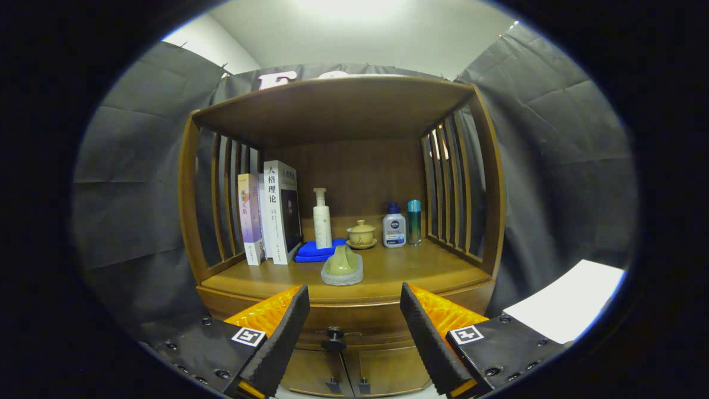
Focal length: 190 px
- Range to the pump bottle near [321, 221], in centimetres?
- Approximately 48.6cm.
- Which of these is closer to the viewer: the drawer near [364, 325] or the blue cloth near [316, 250]?
- The drawer.
- How far is the blue cloth near [316, 250] located from the pump bottle near [321, 221], in centimetres?
- Approximately 9.1cm.
- Where along the depth axis is the lidded yellow cup near [361, 234], counting from the camera, in centimetres?
- Approximately 49.2cm.
